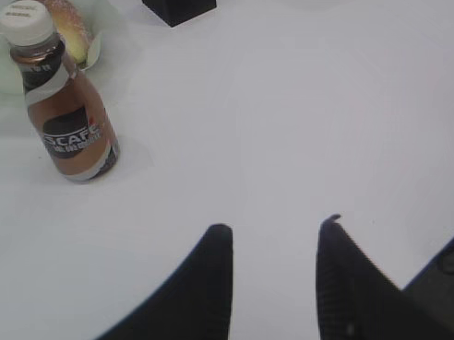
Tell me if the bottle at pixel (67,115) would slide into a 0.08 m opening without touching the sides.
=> Yes
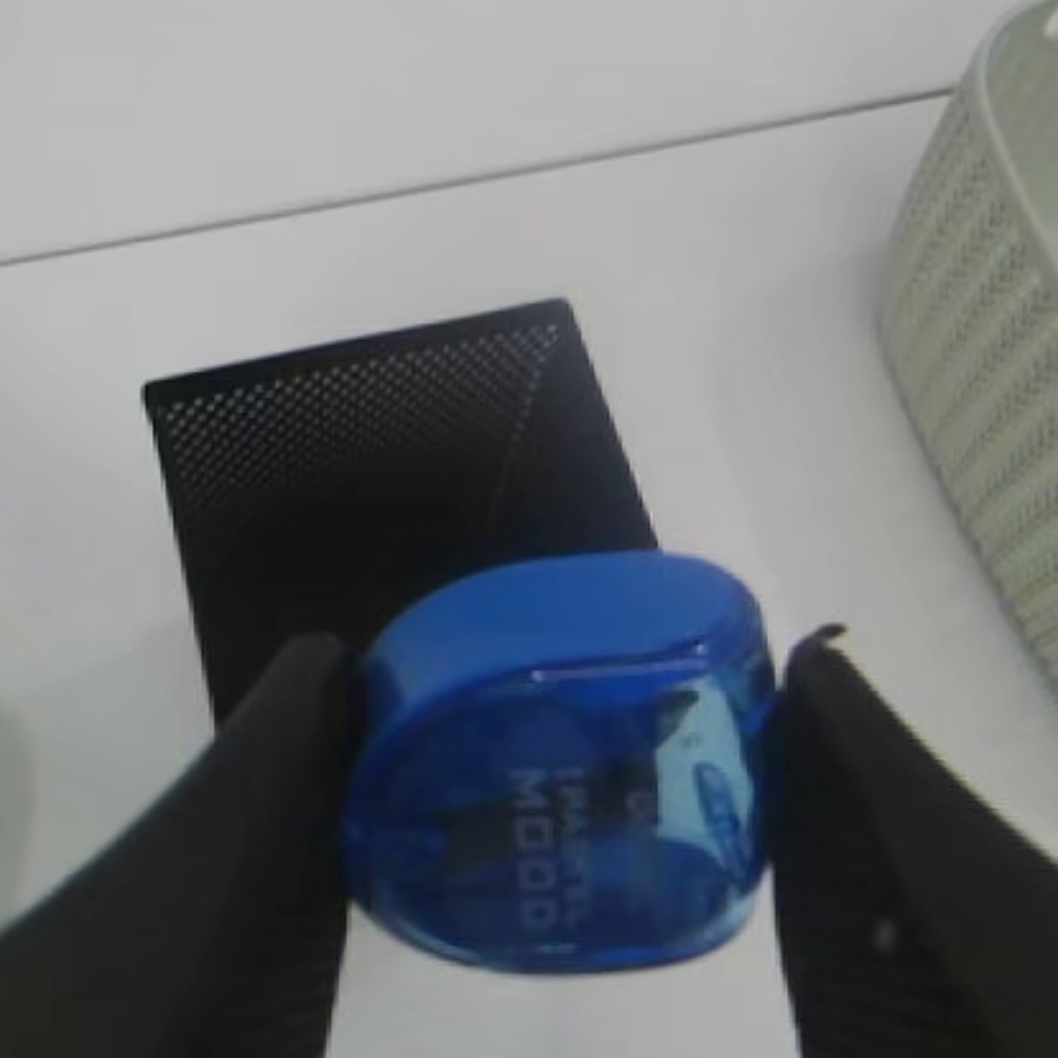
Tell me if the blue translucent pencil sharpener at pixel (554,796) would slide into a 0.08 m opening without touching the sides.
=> Yes
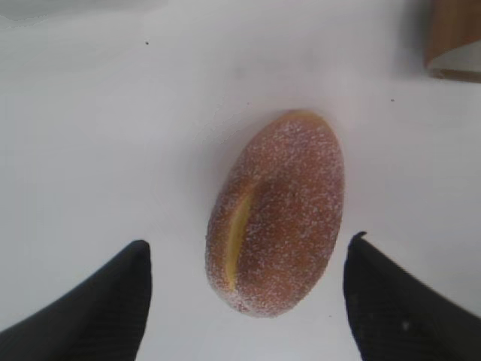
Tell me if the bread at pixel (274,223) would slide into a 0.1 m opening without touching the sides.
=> Yes
